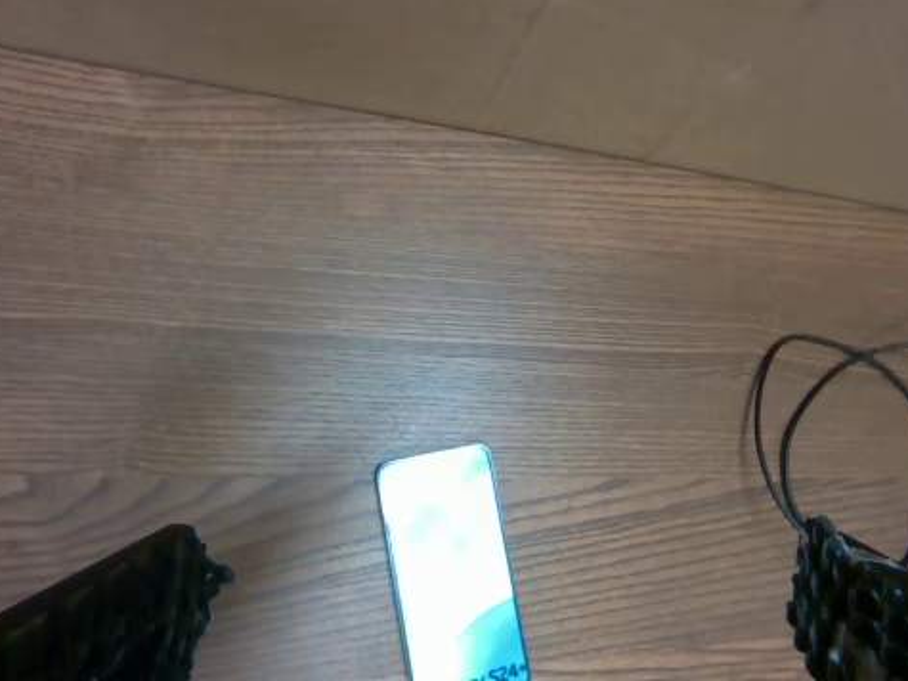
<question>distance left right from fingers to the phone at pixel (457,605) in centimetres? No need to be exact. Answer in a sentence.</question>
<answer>That's 3 cm left.</answer>
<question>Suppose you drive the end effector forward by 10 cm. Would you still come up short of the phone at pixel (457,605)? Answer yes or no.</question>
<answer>yes</answer>
